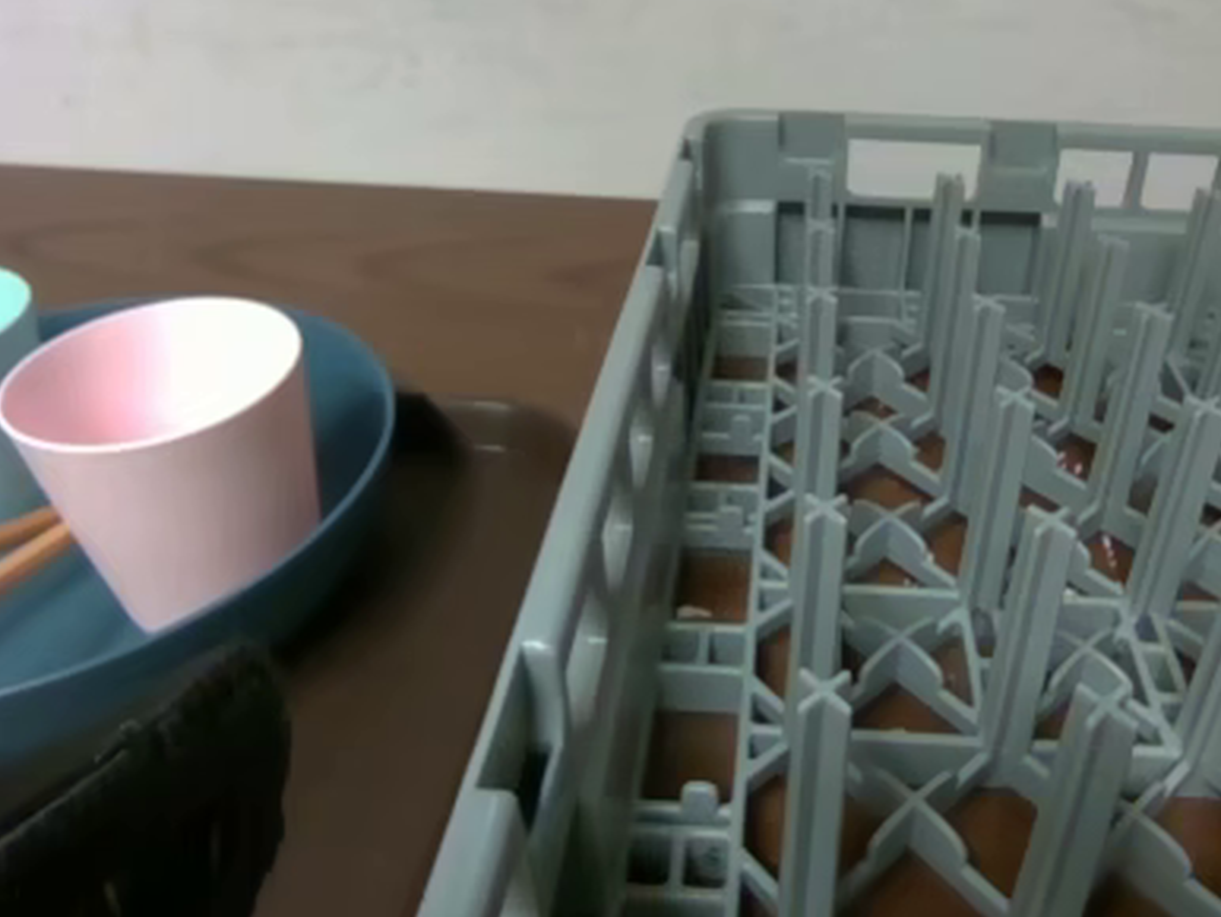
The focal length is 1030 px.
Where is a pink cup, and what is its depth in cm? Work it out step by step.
Position in the image: (156, 403)
Endpoints: (109, 317), (274, 565)
Size in pixels = √((274 - 109)² + (565 - 317)²) = 298 px
Actual size ≈ 8.9 cm
Depth = focal length · actual size / size in pixels = 1030 · 8.9 / 298 = 30.8 cm
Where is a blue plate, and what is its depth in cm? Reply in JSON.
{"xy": [1, 713], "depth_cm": 23.6}
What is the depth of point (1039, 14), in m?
0.540
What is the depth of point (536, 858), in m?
0.181
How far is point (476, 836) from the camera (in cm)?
15.7
